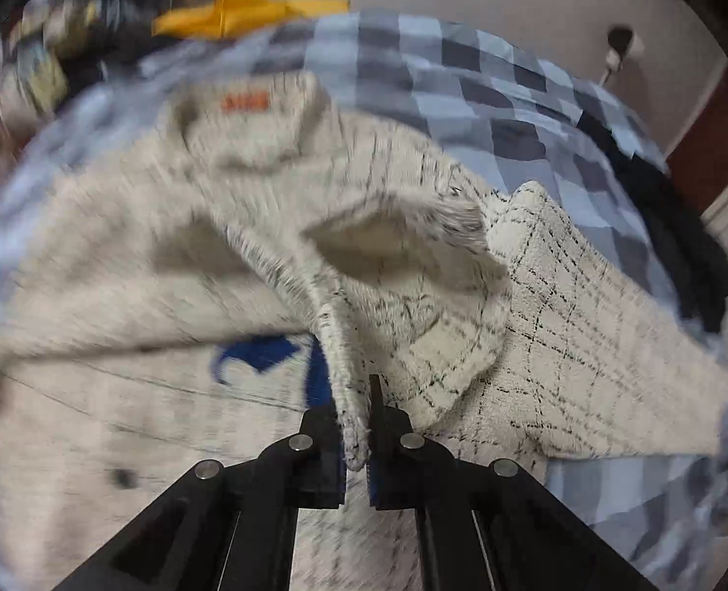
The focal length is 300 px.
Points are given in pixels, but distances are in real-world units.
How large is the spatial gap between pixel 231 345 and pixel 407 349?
0.370 ft

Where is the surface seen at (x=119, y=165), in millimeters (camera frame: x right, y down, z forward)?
(-263, -145, 223)

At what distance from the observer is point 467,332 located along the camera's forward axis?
18.7 centimetres

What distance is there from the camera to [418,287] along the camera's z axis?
0.198 meters

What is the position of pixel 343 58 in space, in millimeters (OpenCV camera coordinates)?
(-27, -353, 345)

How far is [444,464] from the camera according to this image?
0.070 metres

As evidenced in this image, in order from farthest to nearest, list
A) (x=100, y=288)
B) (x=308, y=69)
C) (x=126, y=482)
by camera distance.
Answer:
(x=308, y=69)
(x=100, y=288)
(x=126, y=482)

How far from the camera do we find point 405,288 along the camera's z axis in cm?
19.8

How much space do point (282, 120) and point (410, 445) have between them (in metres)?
0.293

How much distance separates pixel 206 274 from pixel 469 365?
0.610 feet

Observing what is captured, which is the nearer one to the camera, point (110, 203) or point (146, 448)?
point (146, 448)

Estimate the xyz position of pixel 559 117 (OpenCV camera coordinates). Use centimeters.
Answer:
(34.1, -31.3, 37.4)

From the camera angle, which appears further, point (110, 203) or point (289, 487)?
point (110, 203)

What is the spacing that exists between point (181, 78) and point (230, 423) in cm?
48.5

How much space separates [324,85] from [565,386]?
1.343ft

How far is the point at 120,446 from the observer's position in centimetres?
13.1

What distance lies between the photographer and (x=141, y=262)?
184mm

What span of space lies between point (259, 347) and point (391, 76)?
390 millimetres

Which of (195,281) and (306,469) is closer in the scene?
(306,469)

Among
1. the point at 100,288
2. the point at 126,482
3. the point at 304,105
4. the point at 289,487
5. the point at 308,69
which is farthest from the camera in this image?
the point at 308,69

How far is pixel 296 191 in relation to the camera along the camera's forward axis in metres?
0.216

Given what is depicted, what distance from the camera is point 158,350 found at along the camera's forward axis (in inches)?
6.71

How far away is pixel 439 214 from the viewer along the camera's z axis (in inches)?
6.64
